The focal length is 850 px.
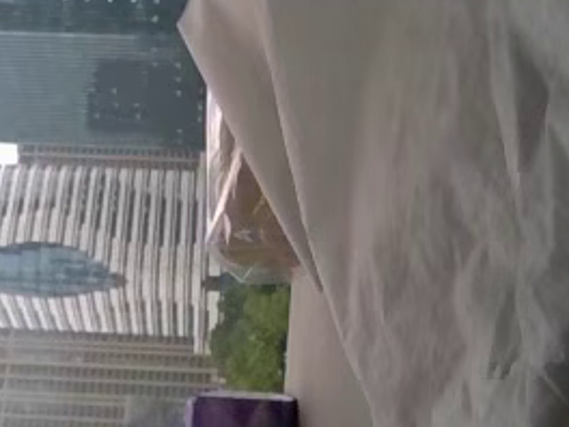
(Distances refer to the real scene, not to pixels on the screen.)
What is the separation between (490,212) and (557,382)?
0.021 m

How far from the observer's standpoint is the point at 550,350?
83mm

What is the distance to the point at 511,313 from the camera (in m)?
0.090

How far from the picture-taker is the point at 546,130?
0.083 m

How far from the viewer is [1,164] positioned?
1.093 m

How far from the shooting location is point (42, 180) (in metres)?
1.097

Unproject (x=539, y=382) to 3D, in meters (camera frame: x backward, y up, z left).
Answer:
(-0.084, -0.016, -0.024)

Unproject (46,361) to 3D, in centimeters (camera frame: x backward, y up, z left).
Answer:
(-104.4, -18.6, 29.9)

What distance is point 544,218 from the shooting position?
0.080 metres

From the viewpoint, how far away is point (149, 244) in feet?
3.592

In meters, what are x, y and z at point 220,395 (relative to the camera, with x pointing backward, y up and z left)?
(-0.515, -0.110, 0.039)

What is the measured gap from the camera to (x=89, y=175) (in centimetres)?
110.8

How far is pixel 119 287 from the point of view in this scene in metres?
1.073
